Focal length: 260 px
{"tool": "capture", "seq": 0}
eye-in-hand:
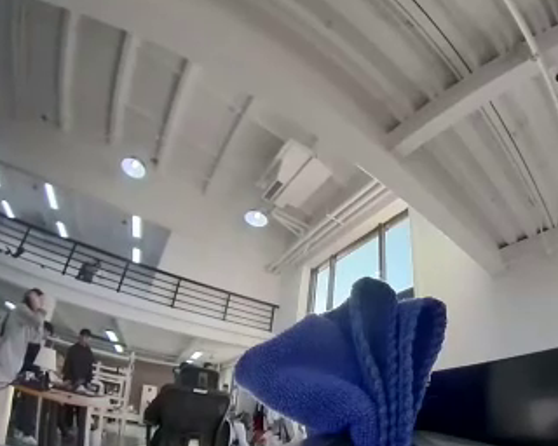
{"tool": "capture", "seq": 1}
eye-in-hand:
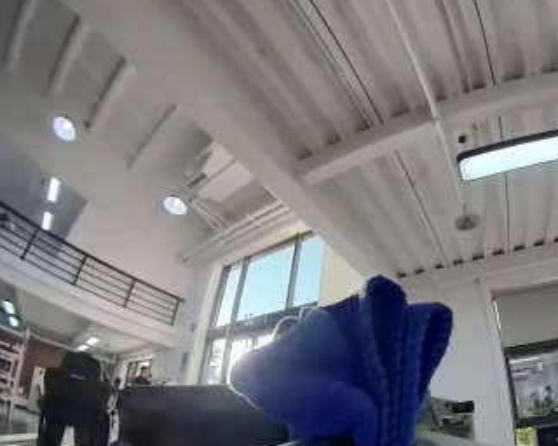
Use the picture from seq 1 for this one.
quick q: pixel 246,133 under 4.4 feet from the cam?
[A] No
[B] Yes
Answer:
A
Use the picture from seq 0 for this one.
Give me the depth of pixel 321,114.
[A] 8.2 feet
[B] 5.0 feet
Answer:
B
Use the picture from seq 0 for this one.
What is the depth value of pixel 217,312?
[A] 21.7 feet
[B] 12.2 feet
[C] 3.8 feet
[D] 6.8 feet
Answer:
A
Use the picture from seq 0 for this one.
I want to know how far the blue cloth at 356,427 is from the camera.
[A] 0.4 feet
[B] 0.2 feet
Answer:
B
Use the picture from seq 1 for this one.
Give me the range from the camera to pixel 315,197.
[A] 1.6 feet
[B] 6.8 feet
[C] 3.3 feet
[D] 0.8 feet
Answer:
B
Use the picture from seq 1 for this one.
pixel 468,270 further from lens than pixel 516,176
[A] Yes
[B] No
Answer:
A
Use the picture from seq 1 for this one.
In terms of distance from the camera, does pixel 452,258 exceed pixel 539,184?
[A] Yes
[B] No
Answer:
A
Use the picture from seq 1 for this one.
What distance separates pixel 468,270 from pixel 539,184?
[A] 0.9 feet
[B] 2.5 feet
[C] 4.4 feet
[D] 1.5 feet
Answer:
C
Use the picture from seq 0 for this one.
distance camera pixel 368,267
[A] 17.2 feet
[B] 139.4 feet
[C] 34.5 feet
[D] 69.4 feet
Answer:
A
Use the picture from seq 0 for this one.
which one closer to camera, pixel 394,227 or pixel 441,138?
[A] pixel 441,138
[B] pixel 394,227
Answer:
A
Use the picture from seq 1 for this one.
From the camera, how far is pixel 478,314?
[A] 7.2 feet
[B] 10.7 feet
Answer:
A
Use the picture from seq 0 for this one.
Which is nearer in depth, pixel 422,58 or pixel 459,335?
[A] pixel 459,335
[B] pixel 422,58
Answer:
B
